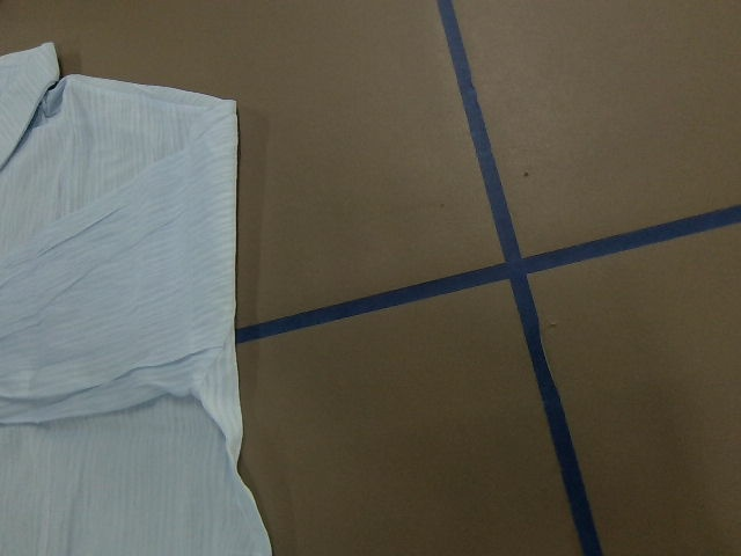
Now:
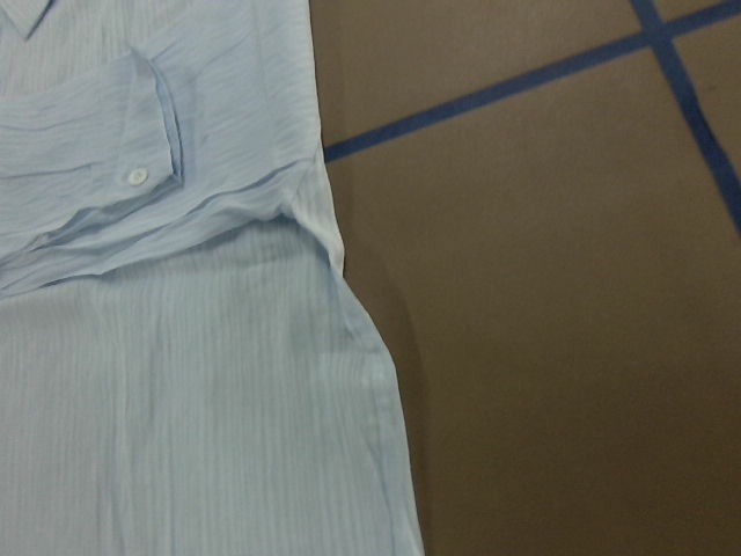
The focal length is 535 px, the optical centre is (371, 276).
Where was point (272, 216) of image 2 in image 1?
[185, 394]
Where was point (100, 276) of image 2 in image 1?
[37, 424]
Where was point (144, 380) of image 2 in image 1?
[65, 528]
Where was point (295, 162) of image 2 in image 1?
[207, 349]
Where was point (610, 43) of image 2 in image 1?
[478, 271]
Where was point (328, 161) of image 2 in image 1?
[239, 343]
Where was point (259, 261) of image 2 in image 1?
[172, 430]
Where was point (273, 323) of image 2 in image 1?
[178, 491]
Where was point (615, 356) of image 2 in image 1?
out of view
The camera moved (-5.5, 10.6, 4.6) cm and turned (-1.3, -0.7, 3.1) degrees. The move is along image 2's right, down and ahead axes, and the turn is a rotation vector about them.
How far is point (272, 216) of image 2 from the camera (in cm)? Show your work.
In image 1: (185, 394)
Lens distortion: small
Corrected for the turn = (185, 394) rotated by (1.3, 0.7, -3.1) degrees = (199, 390)
Shift in y = 390 − 216 = 174 px
Pixels from centre = 390 − 276 = 114 px
Depth = (focal length × move down − pixels from centre × move ahead) ÷ shift = (535 × 10.6 − 114 × 4.6) ÷ 174 = (5671 − 524.4) ÷ 174 = 5146.6 ÷ 174 = 29.6 cm
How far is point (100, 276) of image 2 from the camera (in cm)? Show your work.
In image 1: (37, 424)
Lens distortion: small
Corrected for the turn = (37, 424) rotated by (1.3, 0.7, -3.1) degrees = (56, 427)
Shift in y = 427 − 276 = 151 px
Pixels from centre = 427 − 276 = 151 px
Depth = (focal length × move down − pixels from centre × move ahead) ÷ shift = (535 × 10.6 − 151 × 4.6) ÷ 151 = (5671 − 694.6) ÷ 151 = 4976.4 ÷ 151 = 33.0 cm
